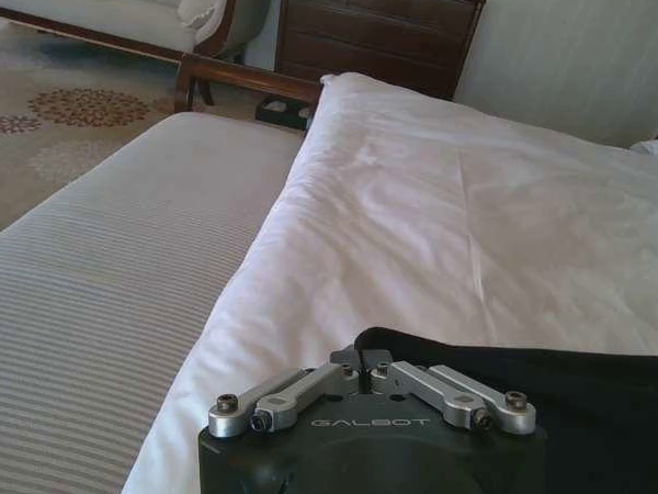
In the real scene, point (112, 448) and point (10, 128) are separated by 209.4 cm, point to point.
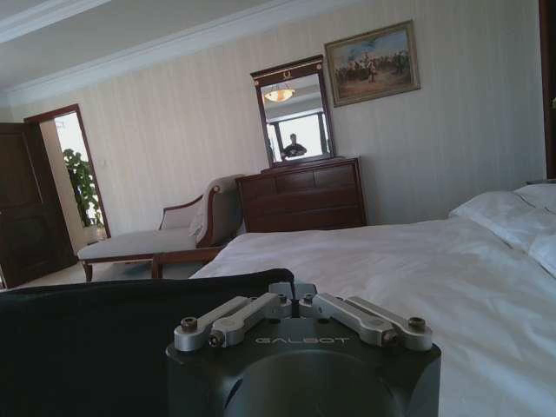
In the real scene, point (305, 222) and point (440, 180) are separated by 135.0 cm, point to point.
